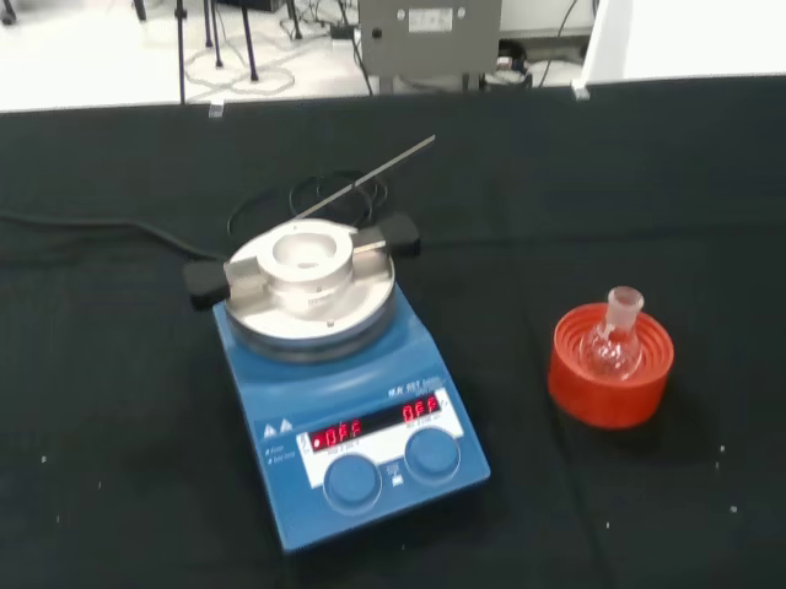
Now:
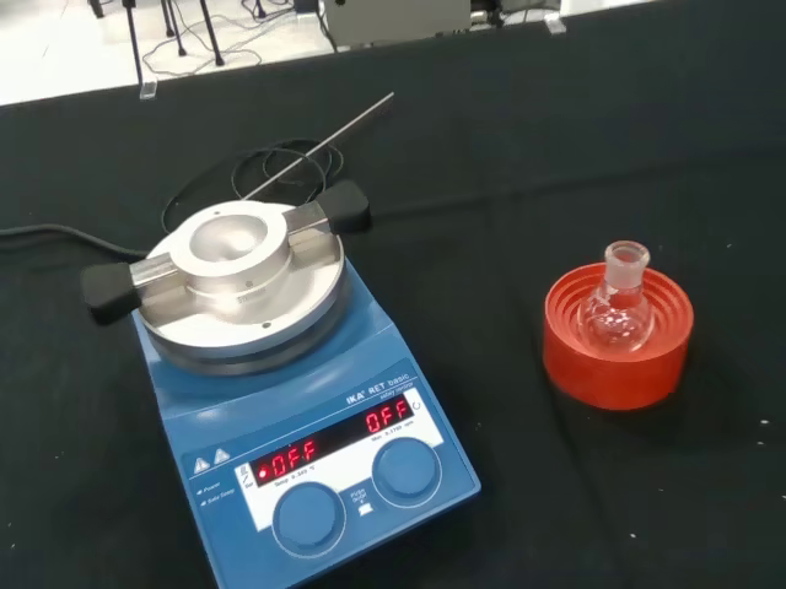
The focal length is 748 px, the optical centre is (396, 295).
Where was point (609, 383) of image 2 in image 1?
[601, 403]
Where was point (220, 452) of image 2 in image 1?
[285, 422]
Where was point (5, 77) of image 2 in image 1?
[47, 68]
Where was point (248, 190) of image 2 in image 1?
[303, 209]
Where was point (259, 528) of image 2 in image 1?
[313, 485]
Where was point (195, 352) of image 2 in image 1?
[270, 340]
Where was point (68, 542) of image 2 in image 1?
[147, 485]
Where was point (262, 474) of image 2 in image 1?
[317, 443]
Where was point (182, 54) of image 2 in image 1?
[219, 66]
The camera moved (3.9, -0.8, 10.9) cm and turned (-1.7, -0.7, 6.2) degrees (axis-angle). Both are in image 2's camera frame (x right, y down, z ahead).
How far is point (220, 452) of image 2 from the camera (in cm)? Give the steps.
Match in image 1: (285, 422)
Lens distortion: small
Without the rotation = (285, 422) rotated by (1.7, 0.7, -6.2) degrees = (308, 410)
Parallax in x = 308 - 220 = 88 px
Pixels from centre = 308 - 396 = -88 px
Depth = (focal length · move right - pixels from centre · move ahead) / parallax = (748 · 3.9 - (-88) · 10.9) / 88 = (2917.2 - (-959.2)) / 88 = 3876.4 / 88 = 44.1 cm
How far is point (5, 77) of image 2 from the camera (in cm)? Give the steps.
Match in image 1: (47, 68)
Lens distortion: small
Without the rotation = (47, 68) rotated by (1.7, 0.7, -6.2) degrees = (31, 84)
Parallax in x = 31 - 5 = 26 px
Pixels from centre = 31 - 396 = -365 px
Depth = (focal length · move right - pixels from centre · move ahead) / parallax = (748 · 3.9 - (-365) · 10.9) / 26 = (2917.2 - (-3978.5)) / 26 = 6895.7 / 26 = 265.2 cm
